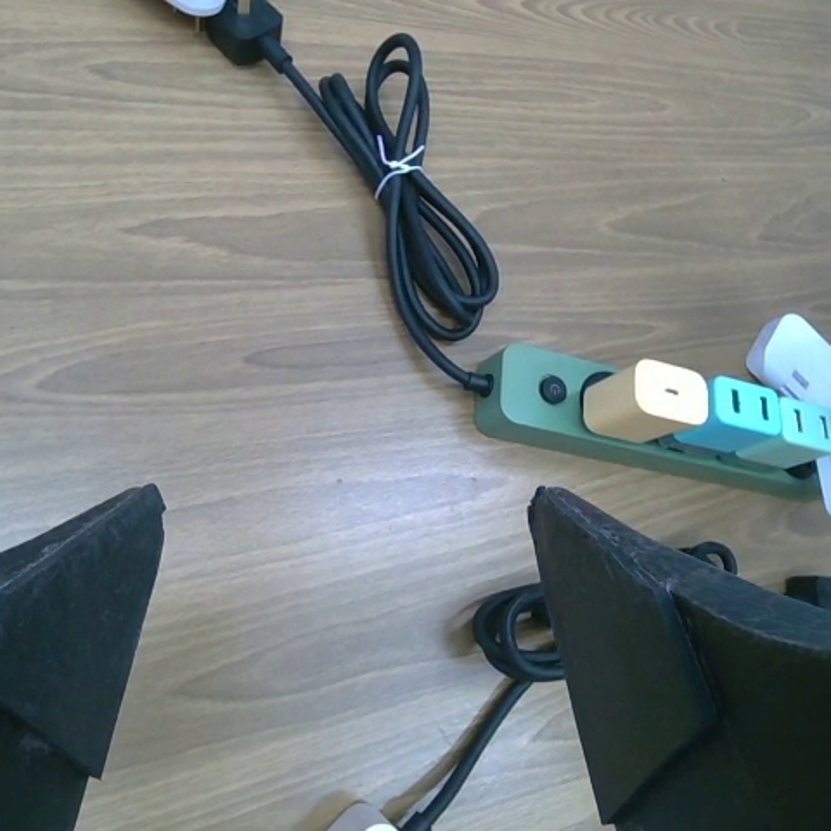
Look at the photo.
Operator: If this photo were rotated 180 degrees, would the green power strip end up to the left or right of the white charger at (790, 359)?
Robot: Right
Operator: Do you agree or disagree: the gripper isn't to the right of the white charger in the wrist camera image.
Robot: Agree
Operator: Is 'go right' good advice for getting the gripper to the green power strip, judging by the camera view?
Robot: Yes
